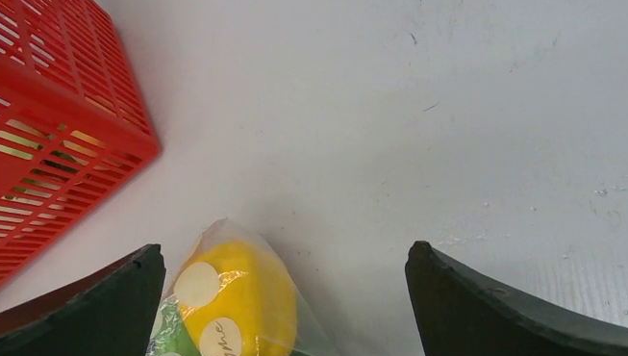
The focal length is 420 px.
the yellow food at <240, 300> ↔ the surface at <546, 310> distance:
194 millimetres.
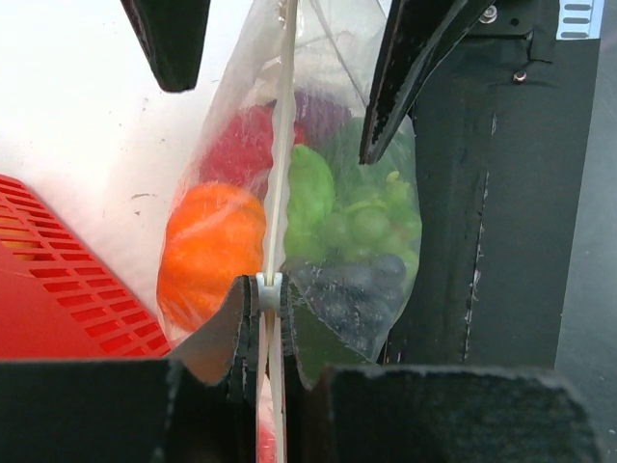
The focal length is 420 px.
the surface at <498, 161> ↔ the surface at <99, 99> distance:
360 millimetres.
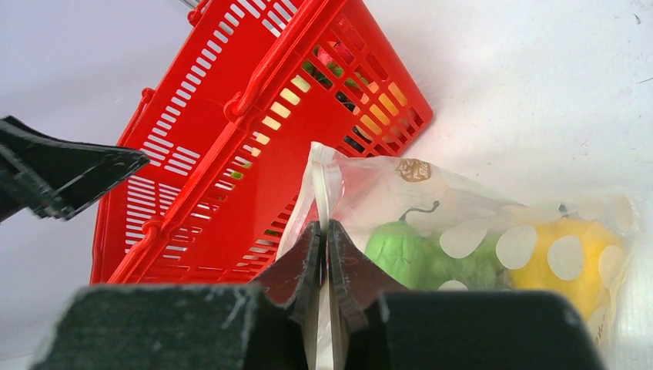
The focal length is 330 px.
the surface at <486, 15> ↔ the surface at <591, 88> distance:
176 millimetres.
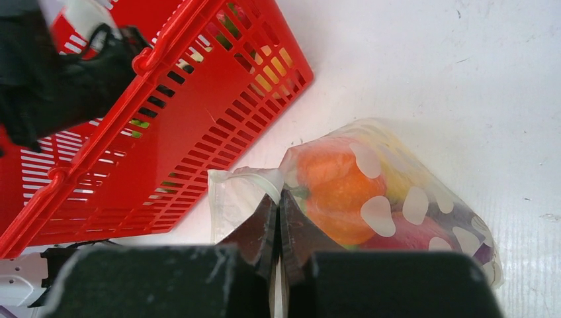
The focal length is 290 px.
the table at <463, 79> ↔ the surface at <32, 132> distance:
461 millimetres.
